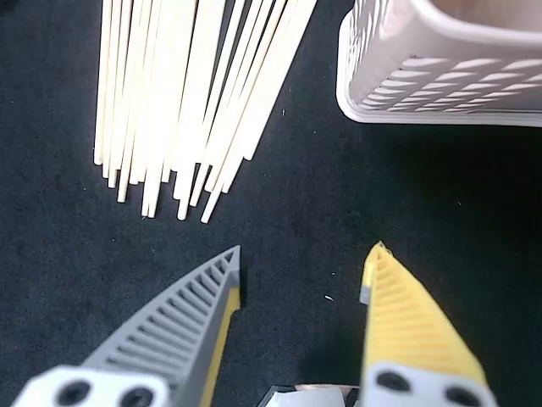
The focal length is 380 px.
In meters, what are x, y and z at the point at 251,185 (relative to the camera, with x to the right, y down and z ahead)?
(-0.007, -0.009, 0.260)

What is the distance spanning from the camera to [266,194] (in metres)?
0.260

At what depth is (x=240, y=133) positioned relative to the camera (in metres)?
0.257

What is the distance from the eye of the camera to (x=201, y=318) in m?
0.098

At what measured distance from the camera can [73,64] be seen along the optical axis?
0.264m

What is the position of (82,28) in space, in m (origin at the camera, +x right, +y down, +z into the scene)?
(-0.121, -0.115, 0.262)

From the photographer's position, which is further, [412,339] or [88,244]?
[88,244]

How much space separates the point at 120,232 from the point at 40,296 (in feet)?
0.250

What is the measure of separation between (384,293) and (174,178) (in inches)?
7.38

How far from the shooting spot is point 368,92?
0.189m

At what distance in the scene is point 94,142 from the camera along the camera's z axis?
0.873 feet

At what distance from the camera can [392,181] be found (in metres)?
0.253

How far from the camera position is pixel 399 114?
0.797ft

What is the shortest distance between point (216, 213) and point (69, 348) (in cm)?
14.5

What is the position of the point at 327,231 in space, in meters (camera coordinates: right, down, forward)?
(0.044, 0.022, 0.259)

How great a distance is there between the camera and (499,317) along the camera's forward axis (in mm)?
253

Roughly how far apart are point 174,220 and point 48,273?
99 mm

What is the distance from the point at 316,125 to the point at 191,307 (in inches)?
7.07

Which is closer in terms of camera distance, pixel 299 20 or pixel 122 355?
pixel 122 355

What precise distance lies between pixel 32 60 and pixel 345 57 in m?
0.212
